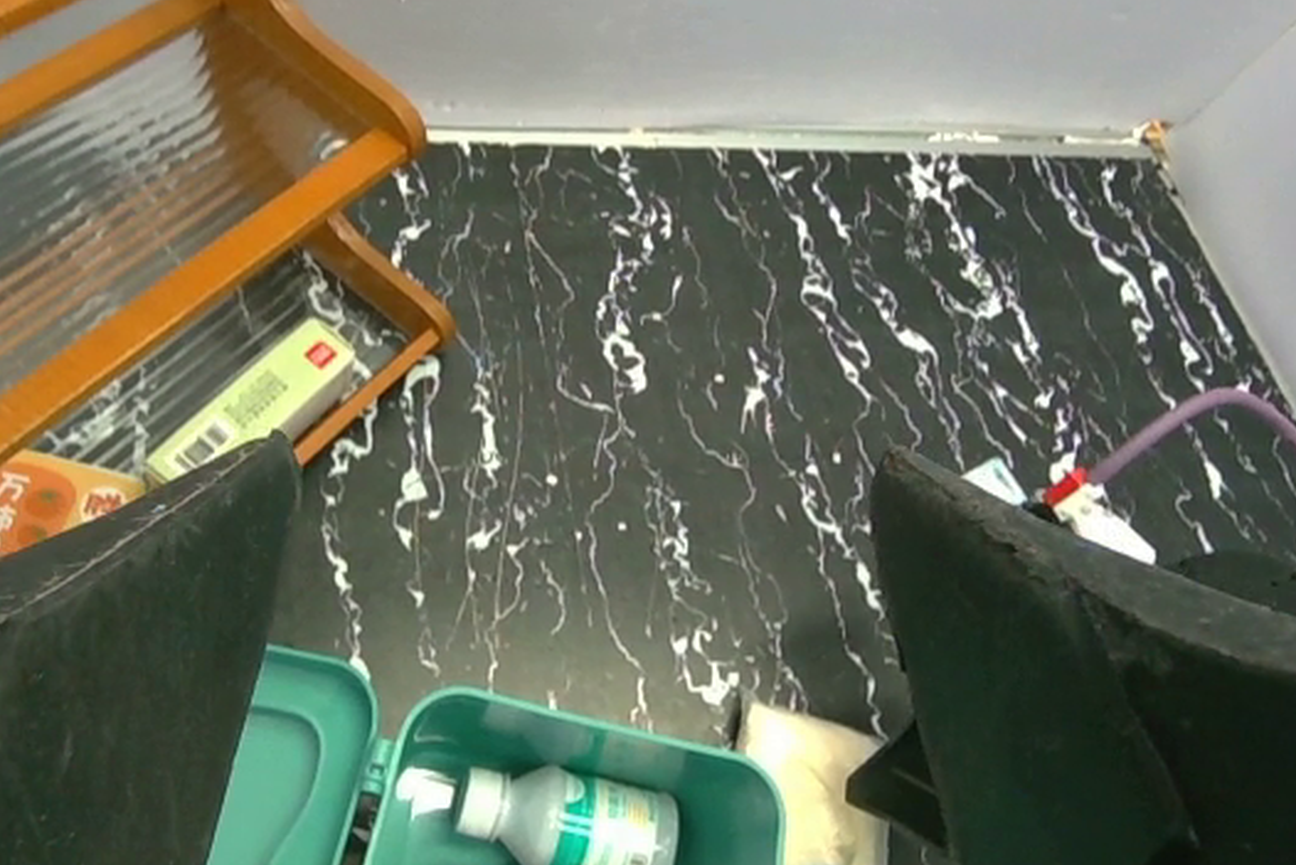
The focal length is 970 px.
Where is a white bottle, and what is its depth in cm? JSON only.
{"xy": [604, 834], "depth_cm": 43.3}
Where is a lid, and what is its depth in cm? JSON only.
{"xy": [486, 792], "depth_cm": 43.8}
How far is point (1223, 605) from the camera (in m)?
0.085
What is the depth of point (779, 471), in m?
0.604
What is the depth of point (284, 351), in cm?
49.8
